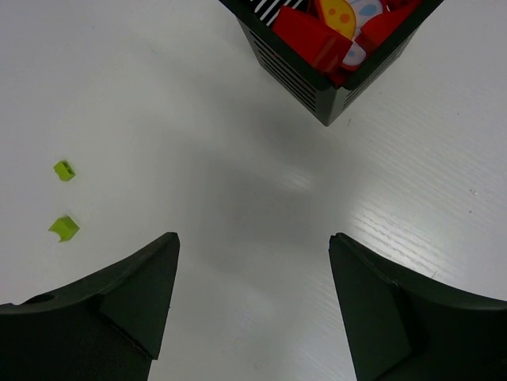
* **the black bin/the tiny yellow-green lego at <64, 226> farther from lens:** The tiny yellow-green lego
* **required jaw opening for the tiny yellow-green lego at <64, 226>:** 2.0 centimeters
